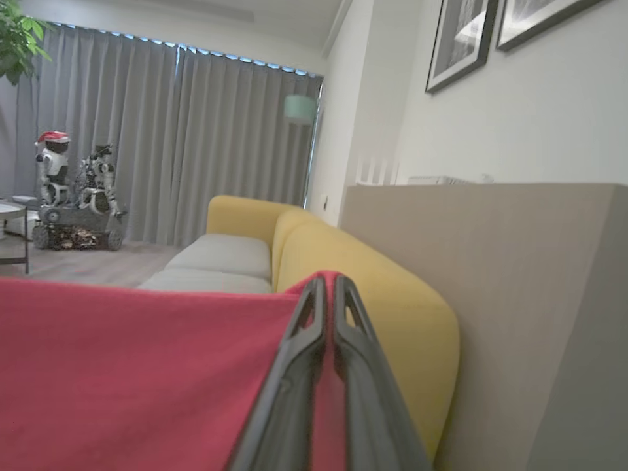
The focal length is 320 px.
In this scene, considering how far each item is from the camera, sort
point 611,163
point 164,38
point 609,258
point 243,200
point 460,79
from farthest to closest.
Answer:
point 164,38 > point 243,200 > point 460,79 > point 611,163 > point 609,258

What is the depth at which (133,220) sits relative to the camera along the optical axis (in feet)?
11.770

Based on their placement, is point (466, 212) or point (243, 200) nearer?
point (466, 212)

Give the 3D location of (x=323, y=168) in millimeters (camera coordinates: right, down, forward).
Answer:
(82, -555, 2747)

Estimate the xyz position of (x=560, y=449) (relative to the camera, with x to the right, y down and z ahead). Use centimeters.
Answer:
(37.2, 32.1, 43.5)

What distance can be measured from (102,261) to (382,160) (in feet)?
7.864

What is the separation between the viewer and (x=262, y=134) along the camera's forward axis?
367.6cm

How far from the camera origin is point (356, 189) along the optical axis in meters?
1.645

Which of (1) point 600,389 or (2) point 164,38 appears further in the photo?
(2) point 164,38

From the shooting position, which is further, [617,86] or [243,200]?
[243,200]

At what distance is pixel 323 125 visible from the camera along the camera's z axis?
10.210 feet

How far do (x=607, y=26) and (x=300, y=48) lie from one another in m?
3.377

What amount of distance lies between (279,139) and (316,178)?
3.014ft

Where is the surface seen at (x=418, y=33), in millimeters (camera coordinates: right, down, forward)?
(578, -1110, 1821)

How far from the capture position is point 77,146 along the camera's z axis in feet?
11.263

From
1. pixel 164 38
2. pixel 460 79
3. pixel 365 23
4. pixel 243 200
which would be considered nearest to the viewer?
pixel 460 79

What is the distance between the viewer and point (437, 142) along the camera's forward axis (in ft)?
4.665

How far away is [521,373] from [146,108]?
13.015ft

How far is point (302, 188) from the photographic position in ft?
12.446

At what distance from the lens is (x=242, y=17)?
334.8cm

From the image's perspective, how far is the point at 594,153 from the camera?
27.01 inches

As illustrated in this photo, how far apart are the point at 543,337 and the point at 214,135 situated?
12.065ft

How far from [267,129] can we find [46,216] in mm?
2223
